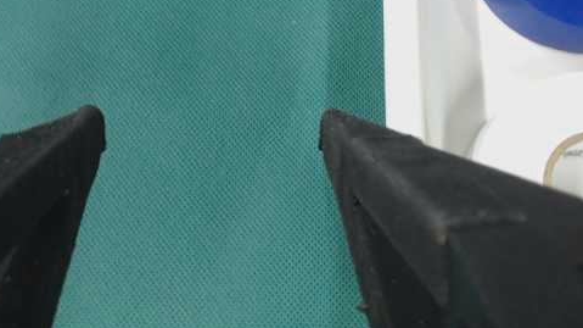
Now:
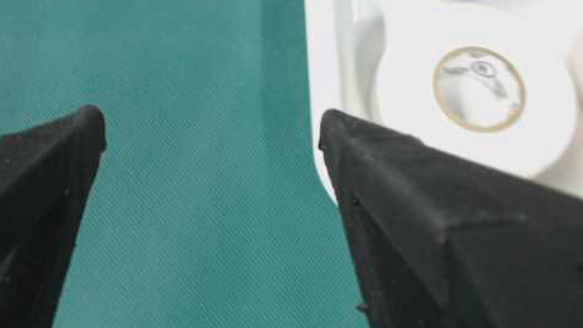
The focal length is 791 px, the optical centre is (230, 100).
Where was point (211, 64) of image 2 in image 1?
[263, 131]
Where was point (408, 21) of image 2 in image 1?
[512, 80]
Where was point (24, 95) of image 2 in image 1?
hidden
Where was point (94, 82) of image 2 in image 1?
[120, 152]
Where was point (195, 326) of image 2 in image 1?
out of view
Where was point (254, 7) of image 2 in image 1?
[319, 59]
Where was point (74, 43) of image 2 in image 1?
[98, 101]
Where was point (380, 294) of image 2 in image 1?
on the gripper
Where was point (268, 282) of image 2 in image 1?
out of view
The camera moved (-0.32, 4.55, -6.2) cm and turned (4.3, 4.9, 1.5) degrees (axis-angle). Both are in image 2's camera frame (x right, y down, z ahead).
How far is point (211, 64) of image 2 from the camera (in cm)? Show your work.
Same point in image 1: (263, 131)
Lens distortion: small
With the camera's turn undone = (263, 131) rotated by (-4.3, -4.9, -1.5) degrees = (197, 191)
Disparity in y = 191 - 64 = 127 px
Pixels from centre = 191 - 100 = 91 px
Depth = (focal length * move down - pixels from centre * move ahead) / disparity = (791 * 4.55 - 91 * (-6.2)) / 127 = (3599.05 - (-564.2)) / 127 = 4163.25 / 127 = 32.8 cm
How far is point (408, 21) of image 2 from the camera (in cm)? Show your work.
Same point in image 1: (512, 80)
Lens distortion: small
With the camera's turn undone = (512, 80) rotated by (-4.3, -4.9, -1.5) degrees = (438, 133)
Disparity in y = 133 - 21 = 112 px
Pixels from centre = 133 - 100 = 33 px
Depth = (focal length * move down - pixels from centre * move ahead) / disparity = (791 * 4.55 - 33 * (-6.2)) / 112 = (3599.05 - (-204.6)) / 112 = 3803.65 / 112 = 34.0 cm
